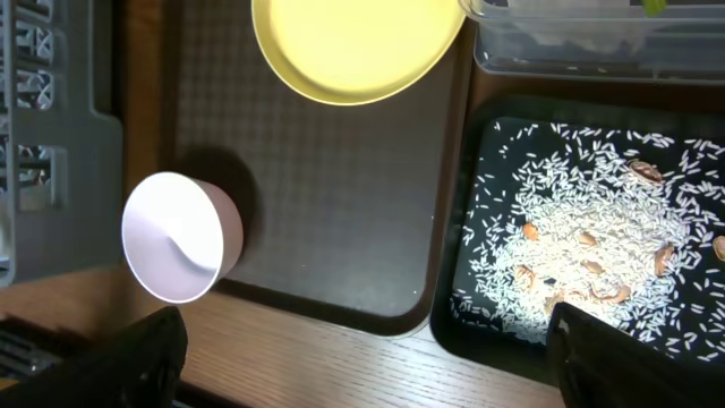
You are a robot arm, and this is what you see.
Q: How far do the fingertips need to slide left or right to match up with the yellow plate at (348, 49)? No need to be exact.
A: 11 millimetres to the left
Q: Does reaching the black tray at (331, 171) mean moving the hand left or right?
A: left
Q: how far forward along the approach axis is the black tray at (331, 171) relative to the finger tips
No need to be exact.
A: 234 millimetres
